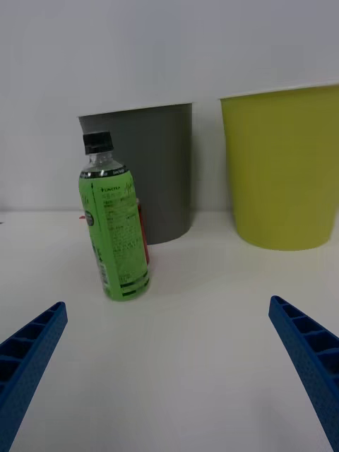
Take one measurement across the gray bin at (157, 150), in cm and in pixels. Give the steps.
True span ≈ 22.5 cm
Edges: (135, 110), (152, 244)
Span in pixels = √((152 - 135)² + (244 - 110)²) = 135 px
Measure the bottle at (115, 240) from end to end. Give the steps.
True span ≈ 20.3 cm
Edges: (96, 132), (126, 299)
Span in pixels = √((126 - 96)² + (299 - 132)²) = 170 px
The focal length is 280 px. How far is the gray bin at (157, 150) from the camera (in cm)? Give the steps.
Distance from the camera = focal length × true span / span in pixels = 280 × 22.5 / 135 = 46.7 cm
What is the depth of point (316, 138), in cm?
35.3
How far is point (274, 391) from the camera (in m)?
0.227
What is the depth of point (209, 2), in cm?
47.0
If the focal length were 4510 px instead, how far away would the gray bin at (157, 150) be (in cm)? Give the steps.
Distance from the camera = focal length × true span / span in pixels = 4510 × 22.5 / 135 = 751.7 cm
